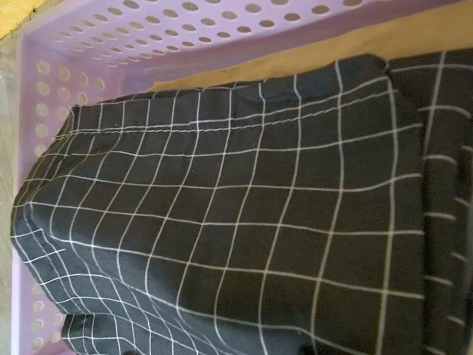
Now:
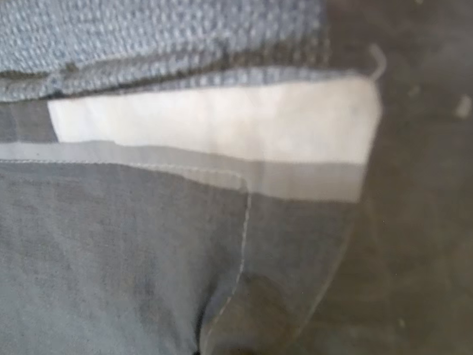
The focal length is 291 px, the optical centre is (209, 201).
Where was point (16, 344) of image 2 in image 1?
out of view
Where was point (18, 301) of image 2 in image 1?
out of view
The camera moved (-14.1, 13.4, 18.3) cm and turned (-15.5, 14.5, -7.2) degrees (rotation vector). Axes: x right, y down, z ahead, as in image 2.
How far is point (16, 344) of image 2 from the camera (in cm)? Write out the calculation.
In image 1: out of view, so can't triangulate
Depth ≈ 12.7 cm
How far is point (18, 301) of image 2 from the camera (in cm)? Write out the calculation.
In image 1: out of view, so can't triangulate
Depth ≈ 11.9 cm
